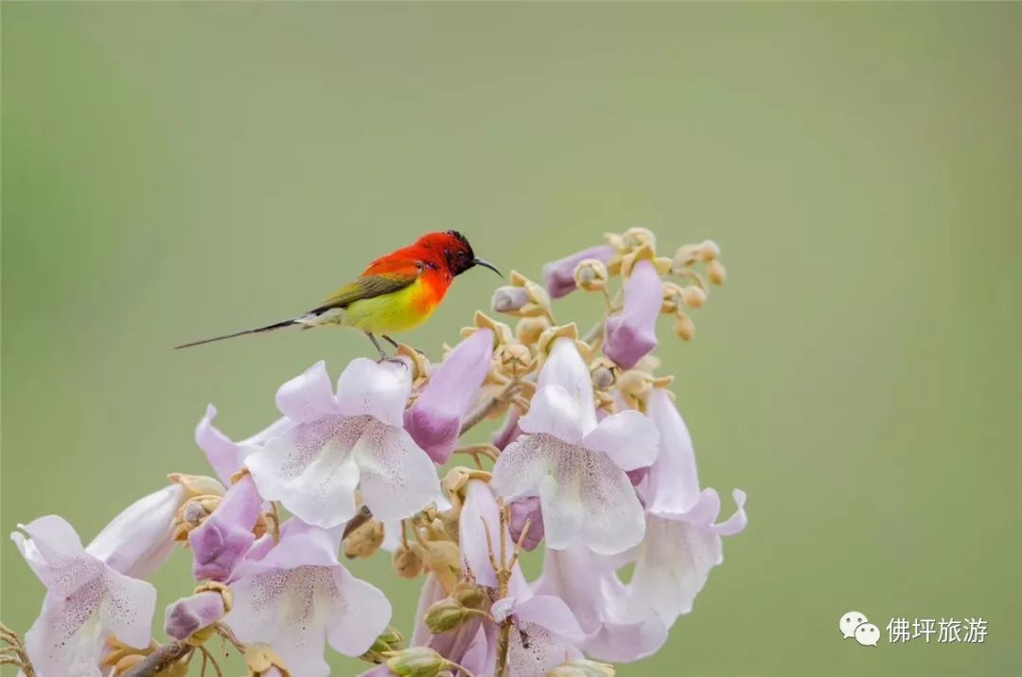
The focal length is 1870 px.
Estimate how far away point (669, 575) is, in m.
0.758
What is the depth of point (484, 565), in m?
0.707
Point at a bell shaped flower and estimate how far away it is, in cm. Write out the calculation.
Pixel: (677, 524)
Edges: (666, 393), (673, 622)
Apparent size = sqrt((673 - 666)**2 + (622 - 393)**2) = 229 px
Actual size ~ 9.2 cm
Depth = focal length * actual size / apparent size = 1870 * 9.2 / 229 = 75.1 cm
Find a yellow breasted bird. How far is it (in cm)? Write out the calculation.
Pixel: (388, 292)
Edges: (177, 347), (474, 255)
Apparent size = sqrt((474 - 177)**2 + (347 - 255)**2) = 311 px
Actual size ~ 13.2 cm
Depth = focal length * actual size / apparent size = 1870 * 13.2 / 311 = 79.4 cm
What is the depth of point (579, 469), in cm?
71.9
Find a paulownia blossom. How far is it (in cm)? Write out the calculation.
Pixel: (577, 459)
Edges: (555, 341), (602, 551)
Apparent size = sqrt((602 - 555)**2 + (551 - 341)**2) = 215 px
Actual size ~ 8.1 cm
Depth = focal length * actual size / apparent size = 1870 * 8.1 / 215 = 70.5 cm
